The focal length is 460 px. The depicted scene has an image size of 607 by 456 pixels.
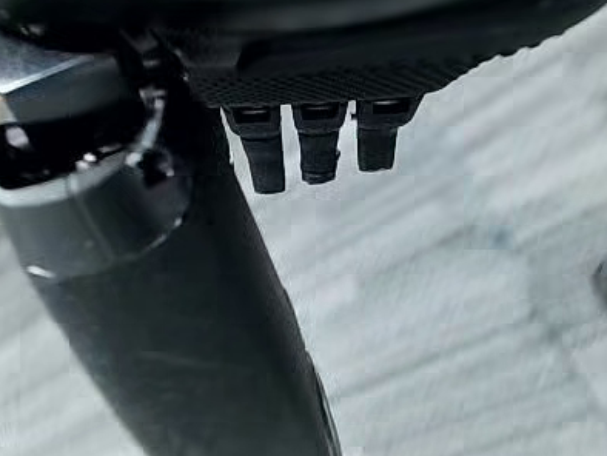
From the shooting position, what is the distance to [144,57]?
6.3 centimetres

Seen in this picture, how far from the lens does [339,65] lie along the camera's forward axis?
66 millimetres

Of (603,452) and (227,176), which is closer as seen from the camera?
(227,176)

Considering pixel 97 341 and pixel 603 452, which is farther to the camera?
pixel 603 452

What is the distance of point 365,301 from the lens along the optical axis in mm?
624

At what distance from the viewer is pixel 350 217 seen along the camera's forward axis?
2.130 ft

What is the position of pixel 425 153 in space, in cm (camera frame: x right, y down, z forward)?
(15.7, -9.9, 62.4)

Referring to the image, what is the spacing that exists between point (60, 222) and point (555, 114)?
24.52 inches

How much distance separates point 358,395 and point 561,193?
34.0 centimetres

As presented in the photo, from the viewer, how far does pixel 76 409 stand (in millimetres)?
802

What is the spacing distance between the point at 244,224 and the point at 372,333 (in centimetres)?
55.5

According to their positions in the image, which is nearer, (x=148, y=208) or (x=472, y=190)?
(x=148, y=208)

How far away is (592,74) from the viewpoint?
567mm

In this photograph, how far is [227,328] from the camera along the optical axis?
8.4cm

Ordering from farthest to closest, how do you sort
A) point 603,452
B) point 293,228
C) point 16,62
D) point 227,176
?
point 293,228, point 603,452, point 227,176, point 16,62

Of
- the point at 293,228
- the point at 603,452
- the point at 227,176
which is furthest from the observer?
the point at 293,228

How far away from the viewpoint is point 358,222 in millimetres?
644

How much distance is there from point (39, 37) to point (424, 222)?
1.920 feet

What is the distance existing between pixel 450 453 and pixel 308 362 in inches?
20.92

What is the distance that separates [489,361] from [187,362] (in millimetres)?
545

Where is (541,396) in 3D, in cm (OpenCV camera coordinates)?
(25.4, 18.1, 53.7)

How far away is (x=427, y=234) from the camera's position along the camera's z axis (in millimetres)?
608

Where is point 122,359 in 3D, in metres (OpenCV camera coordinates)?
(-0.031, 0.023, 0.079)
